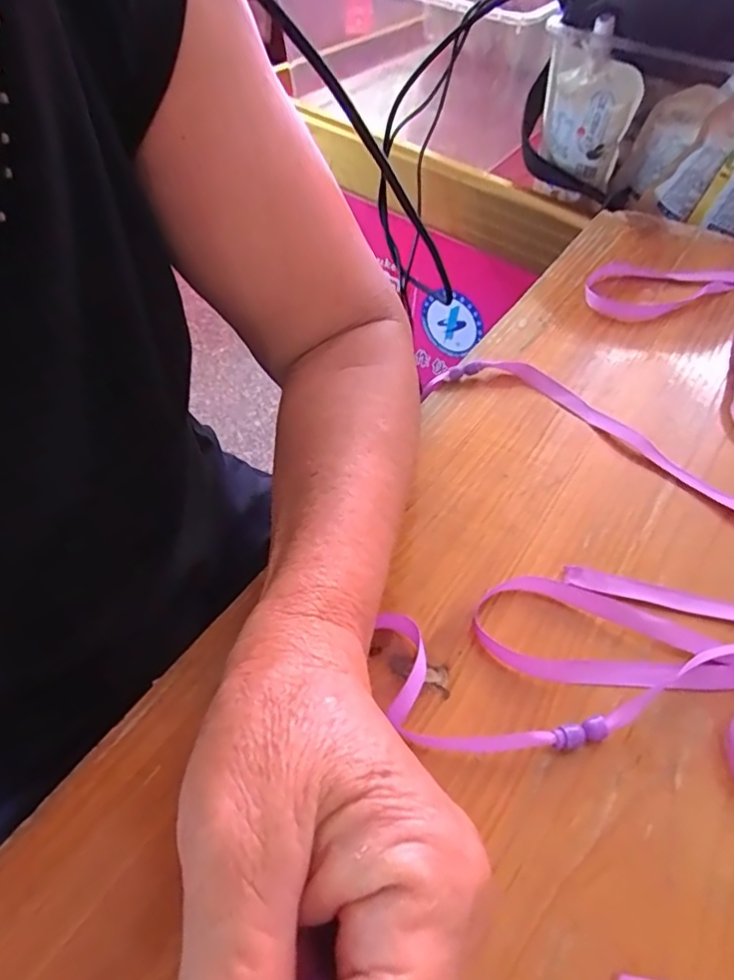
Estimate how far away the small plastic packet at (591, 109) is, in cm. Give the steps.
Endpoints: (602, 38), (552, 162)
Physical span: about 12.1 cm
Span in pixels = sqrt((602 - 552)^2 + (162 - 38)^2) = 134 px
Focal length: about 580 px
Depth = focal length * physical span / span in pixels = 580 * 12.1 / 134 = 52.4 cm
